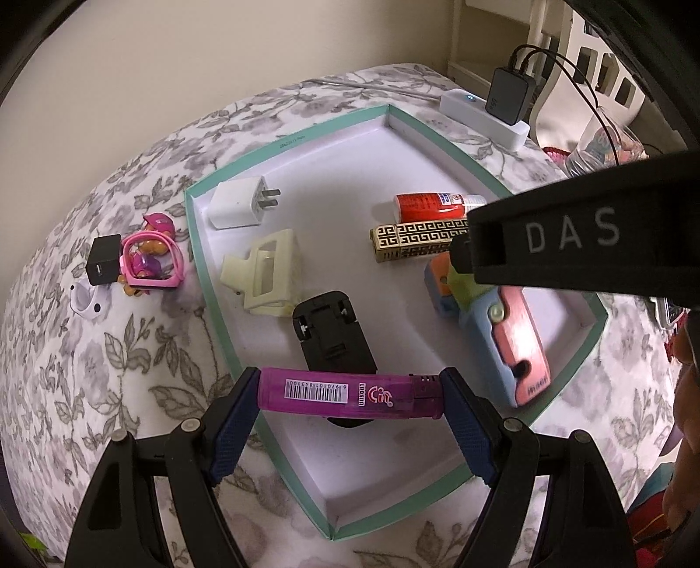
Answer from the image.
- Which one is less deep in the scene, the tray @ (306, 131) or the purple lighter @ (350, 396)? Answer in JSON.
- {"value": "purple lighter"}
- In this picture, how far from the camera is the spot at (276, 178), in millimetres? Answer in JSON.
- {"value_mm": 232}
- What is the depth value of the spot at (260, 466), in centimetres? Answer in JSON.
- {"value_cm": 14.0}
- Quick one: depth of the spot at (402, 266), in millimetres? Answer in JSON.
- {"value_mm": 183}
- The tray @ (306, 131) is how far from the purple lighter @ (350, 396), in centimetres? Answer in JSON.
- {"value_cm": 24.1}
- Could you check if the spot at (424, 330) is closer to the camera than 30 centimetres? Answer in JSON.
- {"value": true}
